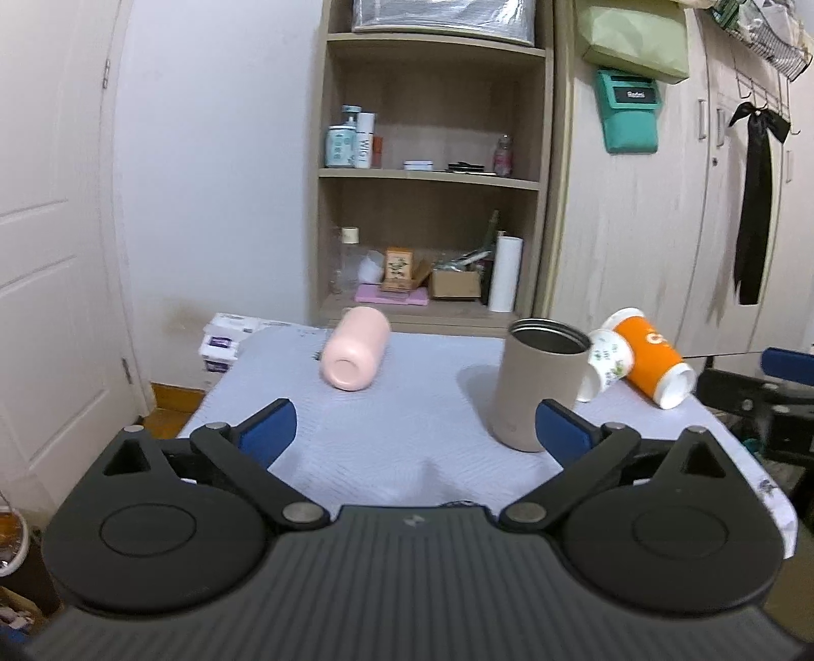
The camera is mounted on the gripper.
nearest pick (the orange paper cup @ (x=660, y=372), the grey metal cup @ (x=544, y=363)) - the grey metal cup
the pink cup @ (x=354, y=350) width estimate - 6 centimeters
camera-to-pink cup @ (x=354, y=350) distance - 37 centimeters
